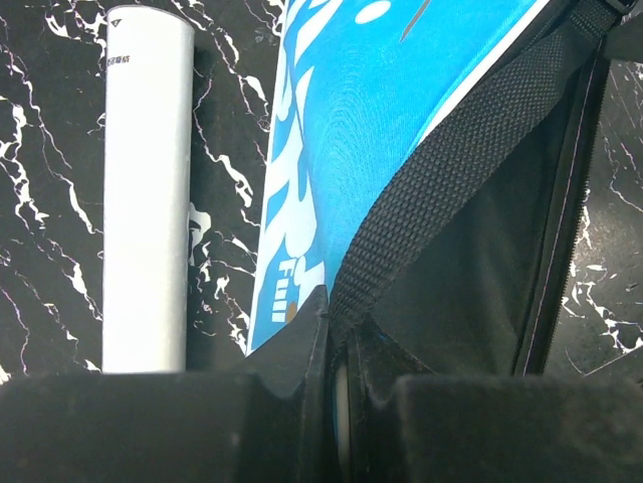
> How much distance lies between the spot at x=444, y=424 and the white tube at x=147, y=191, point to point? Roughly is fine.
Approx. 350 mm
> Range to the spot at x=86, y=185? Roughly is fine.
Approx. 411 mm
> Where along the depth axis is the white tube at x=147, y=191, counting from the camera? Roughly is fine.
Approx. 345 mm
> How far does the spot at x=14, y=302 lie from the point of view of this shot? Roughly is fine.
Approx. 423 mm
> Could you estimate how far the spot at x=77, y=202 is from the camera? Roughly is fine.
Approx. 413 mm
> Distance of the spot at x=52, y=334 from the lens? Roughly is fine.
Approx. 419 mm
